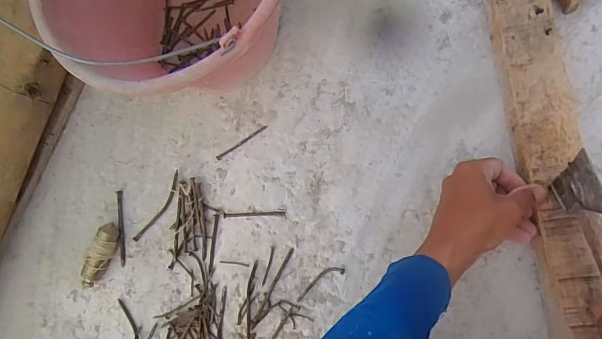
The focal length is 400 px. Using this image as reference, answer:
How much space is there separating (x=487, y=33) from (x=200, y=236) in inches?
16.47

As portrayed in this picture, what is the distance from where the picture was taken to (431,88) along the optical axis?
1.525 feet

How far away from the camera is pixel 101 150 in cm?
52.0

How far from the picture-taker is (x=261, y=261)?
476 mm

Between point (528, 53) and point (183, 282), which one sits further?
point (183, 282)

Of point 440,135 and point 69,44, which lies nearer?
point 69,44

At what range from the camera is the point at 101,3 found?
1.478ft

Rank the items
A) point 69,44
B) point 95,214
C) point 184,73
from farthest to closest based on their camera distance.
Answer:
1. point 95,214
2. point 69,44
3. point 184,73

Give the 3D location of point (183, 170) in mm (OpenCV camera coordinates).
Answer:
(-148, 1, 504)

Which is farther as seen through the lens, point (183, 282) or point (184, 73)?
point (183, 282)

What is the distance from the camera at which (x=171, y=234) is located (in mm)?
497

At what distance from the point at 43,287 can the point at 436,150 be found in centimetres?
51.9

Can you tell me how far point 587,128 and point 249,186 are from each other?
0.39 m

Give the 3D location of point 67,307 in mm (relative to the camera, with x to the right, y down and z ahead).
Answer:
(-296, 175, 506)

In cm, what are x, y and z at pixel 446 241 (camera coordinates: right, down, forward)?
(12.4, 6.2, 34.1)

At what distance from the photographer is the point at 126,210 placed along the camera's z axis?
508 mm

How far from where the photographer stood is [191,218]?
1.616 feet

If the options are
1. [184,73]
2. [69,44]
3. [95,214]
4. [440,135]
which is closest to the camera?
[184,73]

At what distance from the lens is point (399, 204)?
0.46 meters

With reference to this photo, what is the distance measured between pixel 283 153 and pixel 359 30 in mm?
177

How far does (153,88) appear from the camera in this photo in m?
0.36

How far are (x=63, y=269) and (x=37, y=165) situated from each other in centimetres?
13.9

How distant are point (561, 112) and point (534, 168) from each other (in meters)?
0.06
